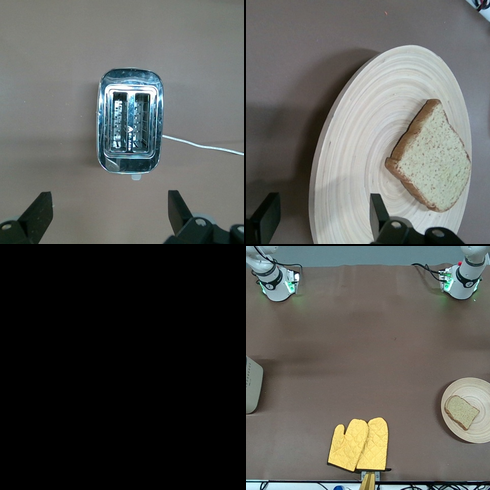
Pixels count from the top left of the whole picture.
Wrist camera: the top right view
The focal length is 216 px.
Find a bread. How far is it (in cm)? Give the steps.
Location: (434, 158)
Opposite edges: (410, 194), (455, 132)
Span in pixels = √((455 − 410)² + (194 − 132)²) = 77 px
True span ≈ 11.3 cm
Distance = focal length × true span / span in pixels = 216 × 11.3 / 77 = 31.7 cm
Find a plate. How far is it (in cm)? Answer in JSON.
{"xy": [369, 132], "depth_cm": 24.3}
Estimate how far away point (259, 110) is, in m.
0.181
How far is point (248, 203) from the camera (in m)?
0.179
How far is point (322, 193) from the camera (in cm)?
18.2
